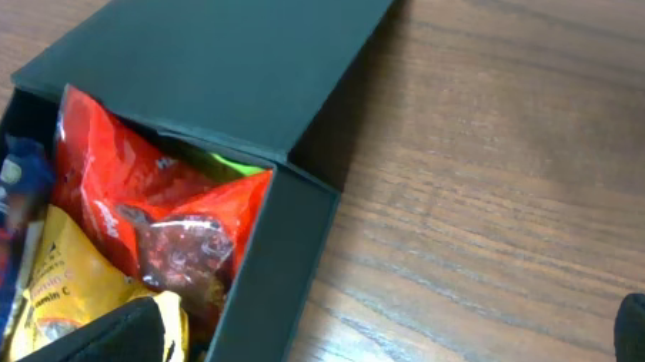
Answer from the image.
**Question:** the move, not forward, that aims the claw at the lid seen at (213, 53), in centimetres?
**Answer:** Left by 10.3 cm, then up by 1.6 cm.

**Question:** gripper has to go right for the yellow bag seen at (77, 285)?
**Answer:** No.

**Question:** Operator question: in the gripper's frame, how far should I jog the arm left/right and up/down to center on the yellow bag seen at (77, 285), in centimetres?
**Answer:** Left by 16.5 cm, then down by 9.1 cm.

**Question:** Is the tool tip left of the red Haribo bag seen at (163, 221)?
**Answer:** No.

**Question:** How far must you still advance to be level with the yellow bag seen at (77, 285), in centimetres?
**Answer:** 12.4 cm.

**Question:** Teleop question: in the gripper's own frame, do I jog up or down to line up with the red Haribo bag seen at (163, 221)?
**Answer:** Down.

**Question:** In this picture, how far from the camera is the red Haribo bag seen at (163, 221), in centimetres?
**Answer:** 23.2 cm.

